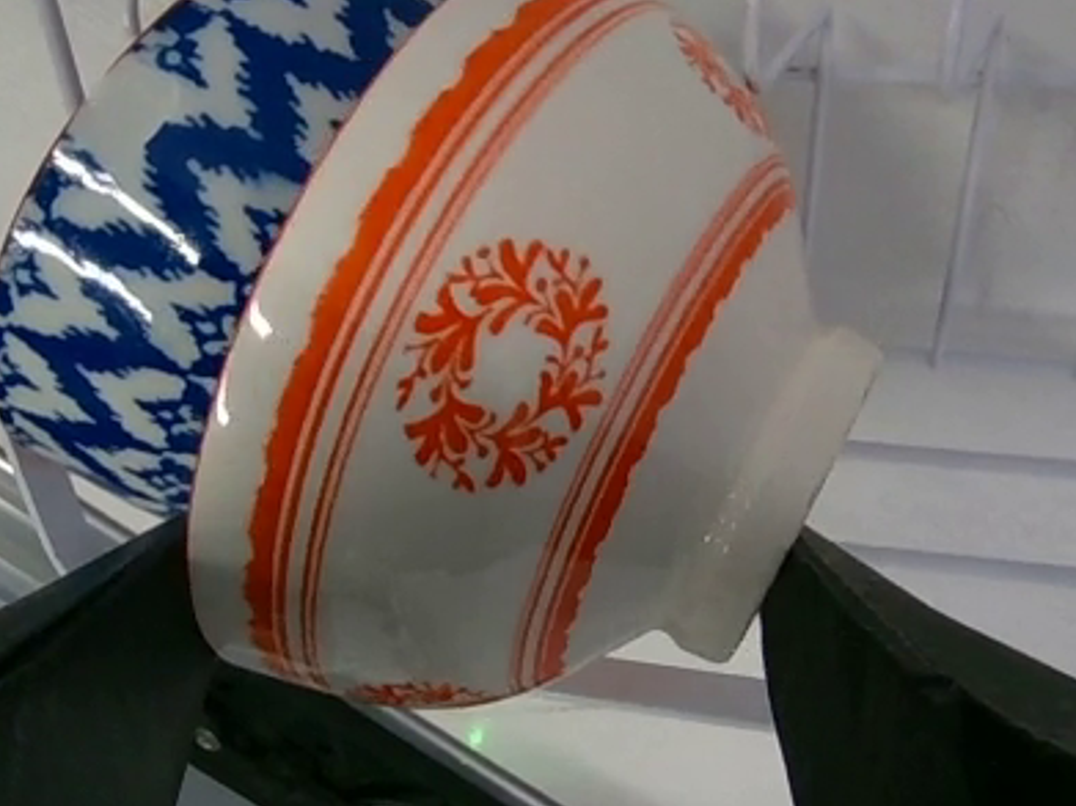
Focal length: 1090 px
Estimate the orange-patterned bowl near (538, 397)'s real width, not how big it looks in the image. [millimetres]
68 millimetres or so.
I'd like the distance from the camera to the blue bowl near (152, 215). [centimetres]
Roughly 13.7 centimetres from the viewpoint.
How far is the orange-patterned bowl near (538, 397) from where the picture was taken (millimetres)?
116 millimetres.
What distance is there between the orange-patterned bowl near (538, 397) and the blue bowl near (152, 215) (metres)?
~0.058 metres
